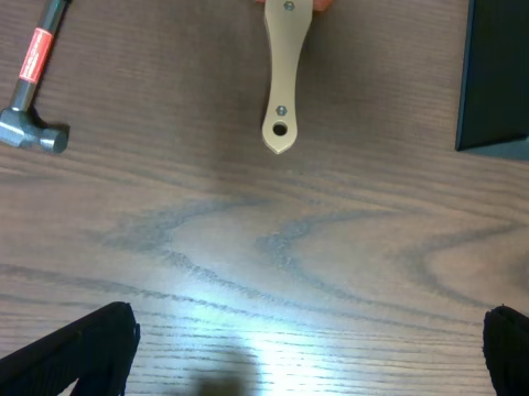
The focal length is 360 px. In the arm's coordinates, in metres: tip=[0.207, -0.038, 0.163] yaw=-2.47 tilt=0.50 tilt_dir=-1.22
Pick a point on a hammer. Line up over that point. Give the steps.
Hammer: pixel (13, 128)
Going straight down, the gripper lands at: (269, 247)
Offset right in the image ≈ -0.165 m
Offset up in the image ≈ 0.080 m
Image right, in the arm's axes = (cos(yaw), sin(yaw)) = (cos(-2.47), sin(-2.47)) = (-0.783, -0.622)
Image up, in the arm's axes = (-sin(yaw), cos(yaw)) = (0.622, -0.783)
Move = offset right * image right + offset up * image up = -0.165 * (-0.783, -0.622) + 0.080 * (0.622, -0.783) = (0.179, 0.040) m
Goal = tip + move = (0.207, -0.038) + (0.179, 0.040) = (0.386, 0.002) m
Distance to move = sqrt(0.179^2 + 0.040^2) = 0.183 m
Lined up before moving (within 0.02 m)? 0.183 >= 0.02, so no
